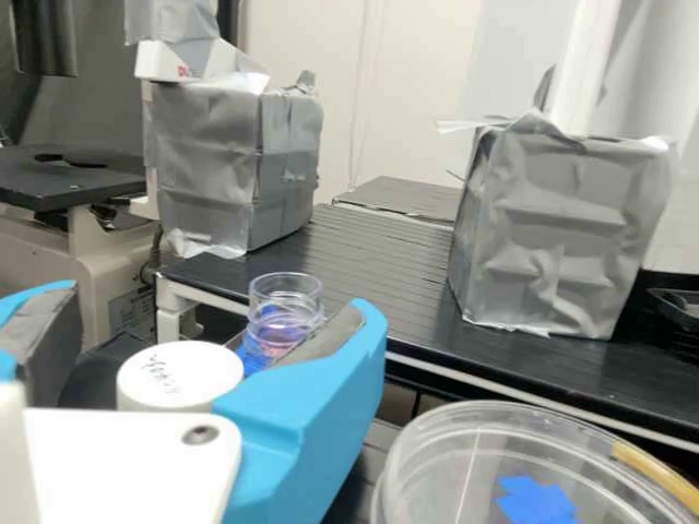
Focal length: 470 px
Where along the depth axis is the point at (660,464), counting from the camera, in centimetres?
15 centimetres
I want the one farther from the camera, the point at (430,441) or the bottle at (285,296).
the bottle at (285,296)
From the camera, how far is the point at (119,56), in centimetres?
105 centimetres
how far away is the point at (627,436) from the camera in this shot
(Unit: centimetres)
22 centimetres
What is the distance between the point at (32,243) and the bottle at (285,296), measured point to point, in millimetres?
318 millimetres
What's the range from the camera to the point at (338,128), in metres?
1.08 metres
